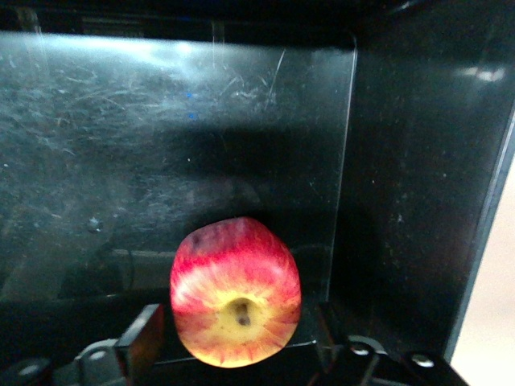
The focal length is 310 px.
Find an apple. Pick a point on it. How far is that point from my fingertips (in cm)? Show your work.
Where the fingertips would meet: at (240, 314), depth ≈ 16.4 cm
Apple: at (236, 293), depth ≈ 13.9 cm
Ahead = object depth − fingertip depth = 13.9 − 16.4 = -2.5 cm
Right of the fingertips ≈ 0.0 cm
Down from the fingertips ≈ -1.9 cm
Straight-line distance = √(ahead² + right² + down²) = √((-2.5)² + 0.0² + (-1.9)²) = 3.1 cm
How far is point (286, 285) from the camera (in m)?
0.14
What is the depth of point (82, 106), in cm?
15.8
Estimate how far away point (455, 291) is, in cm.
12.0
